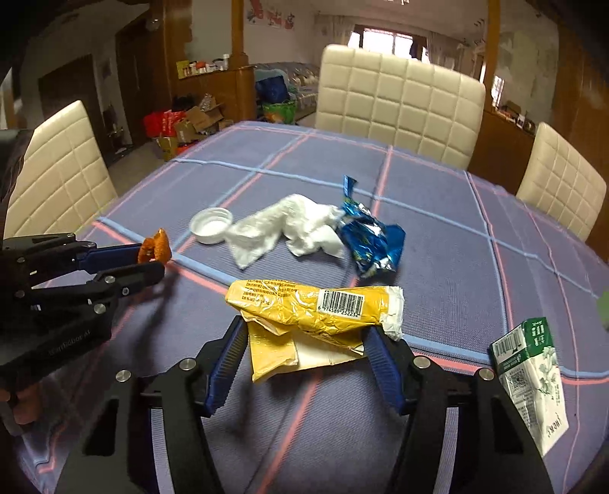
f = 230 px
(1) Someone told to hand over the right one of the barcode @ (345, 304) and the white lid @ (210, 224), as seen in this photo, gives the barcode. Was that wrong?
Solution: no
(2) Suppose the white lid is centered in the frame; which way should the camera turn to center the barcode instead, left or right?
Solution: right
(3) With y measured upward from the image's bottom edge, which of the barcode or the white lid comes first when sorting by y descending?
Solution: the white lid
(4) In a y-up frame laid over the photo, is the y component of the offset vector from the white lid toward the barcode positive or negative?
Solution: negative
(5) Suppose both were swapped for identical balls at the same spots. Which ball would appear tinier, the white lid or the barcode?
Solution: the white lid
